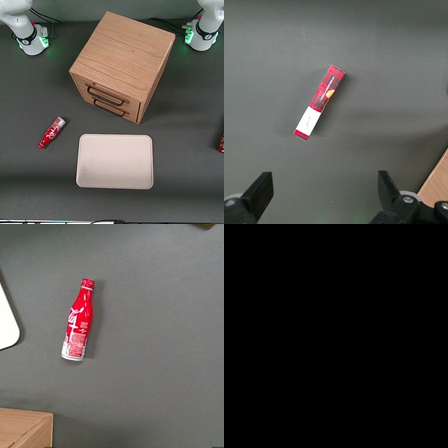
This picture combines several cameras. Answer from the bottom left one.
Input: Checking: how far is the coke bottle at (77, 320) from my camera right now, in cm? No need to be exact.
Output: Approximately 59 cm.
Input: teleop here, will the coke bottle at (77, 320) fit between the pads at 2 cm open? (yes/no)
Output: no
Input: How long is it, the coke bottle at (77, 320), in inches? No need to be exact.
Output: It's 7 in long.
